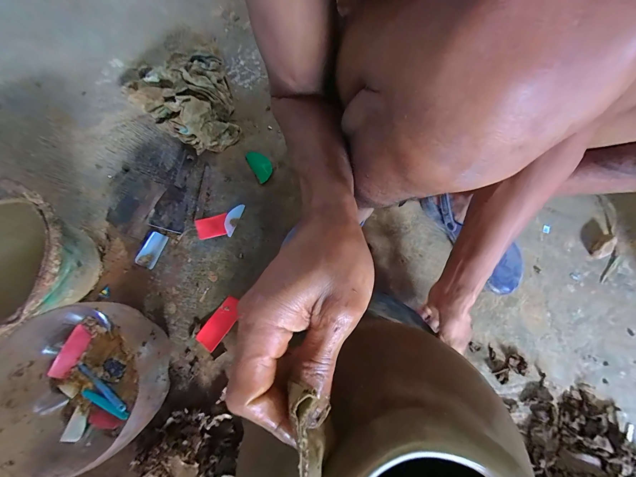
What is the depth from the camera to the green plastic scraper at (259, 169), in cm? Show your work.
Edges: (249, 151), (267, 181)
Real span across the view ≈ 8.3 cm
Apparent span = √((267 - 249)² + (181 - 151)²) = 35 px
Focal length ≈ 280 px
Depth = focal length · real span / apparent span = 280 · 8.3 / 35 = 66.4 cm
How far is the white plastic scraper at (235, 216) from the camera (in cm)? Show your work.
Edges: (242, 204), (227, 235)
Real span across the view ≈ 7.8 cm
Apparent span = √((242 - 227)² + (235 - 204)²) = 34 px
Depth = focal length · real span / apparent span = 280 · 7.8 / 34 = 64.2 cm
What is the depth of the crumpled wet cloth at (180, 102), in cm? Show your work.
Edges: (173, 54), (200, 153)
Real span across the view ≈ 23.9 cm
Apparent span = √((200 - 173)² + (153 - 54)²) = 103 px
Depth = focal length · real span / apparent span = 280 · 23.9 / 103 = 65.0 cm
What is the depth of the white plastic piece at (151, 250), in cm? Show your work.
Edges: (160, 233), (141, 266)
Real span across the view ≈ 8.3 cm
Apparent span = √((160 - 141)² + (266 - 233)²) = 38 px
Depth = focal length · real span / apparent span = 280 · 8.3 / 38 = 61.2 cm
